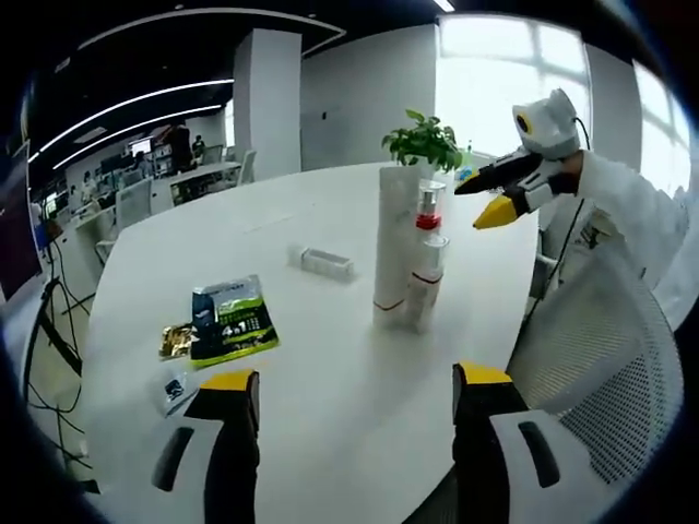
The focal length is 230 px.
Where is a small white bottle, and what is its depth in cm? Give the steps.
Pixel: (428, 272)
Edge pixels: (410, 279), (439, 286)
Size in pixels = √((439 - 410)² + (286 - 279)²) = 30 px
Physical size ≈ 3.1 cm
Depth = focal length × physical size / size in pixels = 230 × 3.1 / 30 = 23.8 cm
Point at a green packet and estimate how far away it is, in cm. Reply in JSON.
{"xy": [232, 322], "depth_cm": 27.2}
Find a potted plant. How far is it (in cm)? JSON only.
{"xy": [428, 142], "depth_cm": 91.1}
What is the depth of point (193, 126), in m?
3.827
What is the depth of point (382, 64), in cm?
216.1
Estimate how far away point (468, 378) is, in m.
0.085
